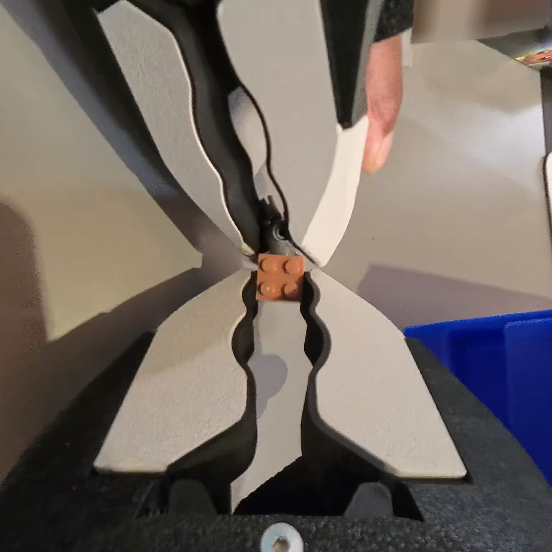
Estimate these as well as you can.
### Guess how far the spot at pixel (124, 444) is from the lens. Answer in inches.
2.6

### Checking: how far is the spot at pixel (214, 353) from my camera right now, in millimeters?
87

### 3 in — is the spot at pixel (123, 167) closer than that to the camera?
no

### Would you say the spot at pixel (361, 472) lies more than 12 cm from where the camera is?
no

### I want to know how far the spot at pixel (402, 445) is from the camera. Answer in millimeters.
65

